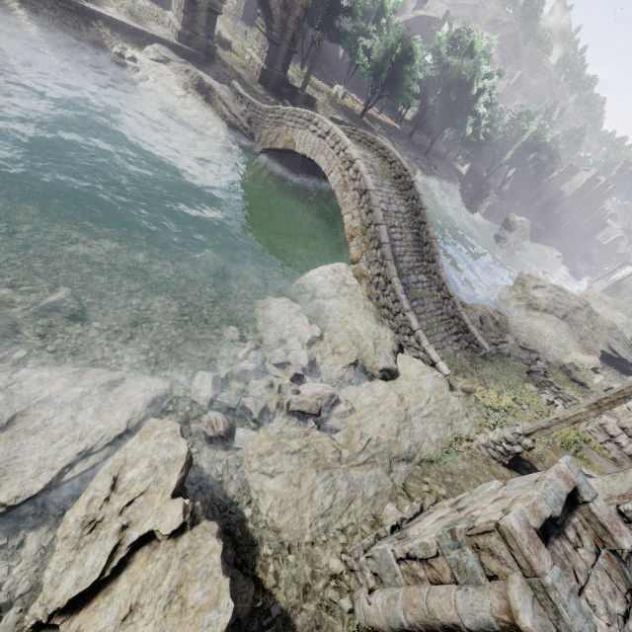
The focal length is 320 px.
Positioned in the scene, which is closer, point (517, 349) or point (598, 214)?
point (517, 349)

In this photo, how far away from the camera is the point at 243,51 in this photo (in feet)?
82.3

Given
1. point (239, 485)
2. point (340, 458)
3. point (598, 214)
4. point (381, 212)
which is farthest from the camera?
point (598, 214)

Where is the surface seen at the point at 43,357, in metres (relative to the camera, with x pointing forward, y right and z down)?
(6.93, -5.96, 0.92)

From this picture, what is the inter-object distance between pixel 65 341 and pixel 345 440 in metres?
7.18

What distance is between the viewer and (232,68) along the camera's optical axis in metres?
21.7

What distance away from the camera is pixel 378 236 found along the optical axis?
12.5 m

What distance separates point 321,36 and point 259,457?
25915 millimetres

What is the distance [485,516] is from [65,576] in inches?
194

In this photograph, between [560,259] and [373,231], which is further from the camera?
[560,259]

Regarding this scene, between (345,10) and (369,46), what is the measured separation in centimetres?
398

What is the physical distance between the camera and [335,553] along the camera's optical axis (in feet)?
19.6

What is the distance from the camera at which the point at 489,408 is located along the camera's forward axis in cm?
1091

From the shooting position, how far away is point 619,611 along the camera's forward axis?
145 inches

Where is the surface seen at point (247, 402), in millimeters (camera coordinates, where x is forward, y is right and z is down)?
(7816, -1698, 2137)

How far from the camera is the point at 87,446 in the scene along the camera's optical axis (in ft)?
18.3

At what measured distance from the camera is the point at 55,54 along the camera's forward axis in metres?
14.4

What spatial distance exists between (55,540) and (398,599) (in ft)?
17.1

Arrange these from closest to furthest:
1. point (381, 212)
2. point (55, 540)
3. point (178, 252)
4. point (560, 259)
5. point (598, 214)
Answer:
point (55, 540)
point (178, 252)
point (381, 212)
point (560, 259)
point (598, 214)

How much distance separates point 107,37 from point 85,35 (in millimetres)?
1148

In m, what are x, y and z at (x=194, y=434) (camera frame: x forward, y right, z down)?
(6.87, -2.65, 2.59)

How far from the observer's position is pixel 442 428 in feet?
31.1
